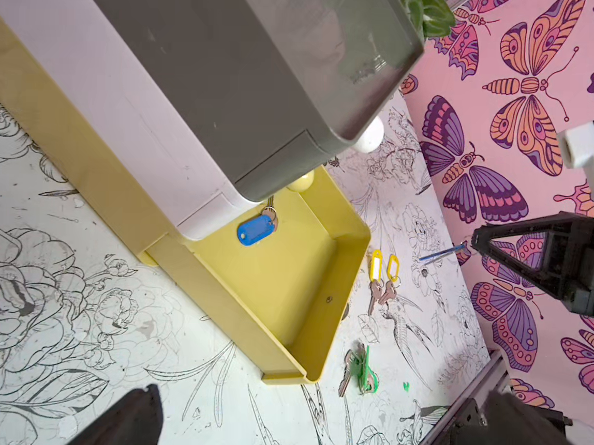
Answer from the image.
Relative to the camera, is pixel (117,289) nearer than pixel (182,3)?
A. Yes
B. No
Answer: B. No
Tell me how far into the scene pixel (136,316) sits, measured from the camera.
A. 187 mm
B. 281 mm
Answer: B. 281 mm
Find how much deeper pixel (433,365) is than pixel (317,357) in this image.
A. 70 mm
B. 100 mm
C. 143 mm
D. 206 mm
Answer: D. 206 mm
